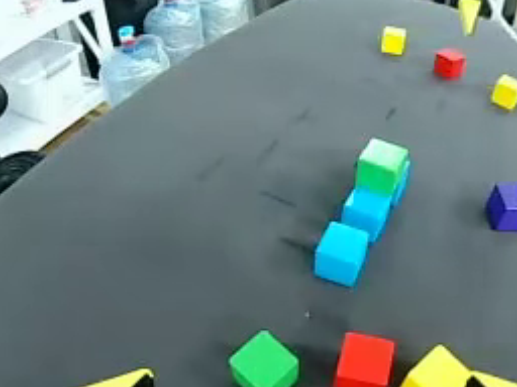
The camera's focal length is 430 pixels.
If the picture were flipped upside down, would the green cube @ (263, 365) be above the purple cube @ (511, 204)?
Yes
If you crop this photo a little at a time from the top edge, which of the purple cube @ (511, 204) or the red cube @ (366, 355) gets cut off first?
The purple cube
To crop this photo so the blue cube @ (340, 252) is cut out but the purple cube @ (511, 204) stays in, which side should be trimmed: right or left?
Left
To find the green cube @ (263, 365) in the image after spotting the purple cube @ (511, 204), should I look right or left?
Left
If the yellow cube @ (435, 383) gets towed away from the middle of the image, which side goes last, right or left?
Left
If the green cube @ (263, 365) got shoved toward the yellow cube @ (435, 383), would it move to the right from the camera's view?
Yes
